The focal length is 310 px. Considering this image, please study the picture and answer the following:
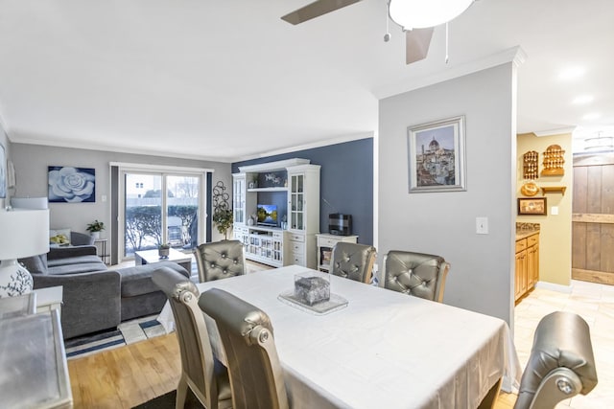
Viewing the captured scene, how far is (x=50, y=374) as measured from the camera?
89 centimetres

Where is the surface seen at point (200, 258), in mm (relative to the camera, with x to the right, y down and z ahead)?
(-868, 440, 2500)

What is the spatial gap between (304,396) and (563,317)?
0.84 metres

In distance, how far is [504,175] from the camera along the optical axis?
2166 mm

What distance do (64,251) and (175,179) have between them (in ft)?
9.42

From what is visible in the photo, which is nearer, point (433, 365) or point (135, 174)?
point (433, 365)

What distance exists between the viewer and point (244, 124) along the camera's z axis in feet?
13.8

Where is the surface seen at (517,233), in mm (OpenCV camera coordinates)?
(2819, 385, 4086)

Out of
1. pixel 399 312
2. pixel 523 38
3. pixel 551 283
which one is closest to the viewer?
pixel 399 312

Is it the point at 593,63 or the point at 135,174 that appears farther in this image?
the point at 135,174

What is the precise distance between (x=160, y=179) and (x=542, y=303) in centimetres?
713

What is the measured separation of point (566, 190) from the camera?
436cm

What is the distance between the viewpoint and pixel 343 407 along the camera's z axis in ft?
2.92

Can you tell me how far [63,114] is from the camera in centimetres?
367

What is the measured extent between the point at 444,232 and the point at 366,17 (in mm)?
1696

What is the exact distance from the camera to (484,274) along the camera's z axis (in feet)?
7.44

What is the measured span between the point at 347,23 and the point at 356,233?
3533 millimetres

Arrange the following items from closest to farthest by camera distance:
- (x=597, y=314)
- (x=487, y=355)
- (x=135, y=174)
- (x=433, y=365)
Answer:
(x=433, y=365)
(x=487, y=355)
(x=597, y=314)
(x=135, y=174)

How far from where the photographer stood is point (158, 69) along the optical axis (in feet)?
7.98

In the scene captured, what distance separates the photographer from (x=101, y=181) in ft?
19.4

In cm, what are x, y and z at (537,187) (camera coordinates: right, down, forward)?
(348, -26, 460)

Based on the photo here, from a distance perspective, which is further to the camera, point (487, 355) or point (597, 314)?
point (597, 314)

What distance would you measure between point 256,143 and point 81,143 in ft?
10.4
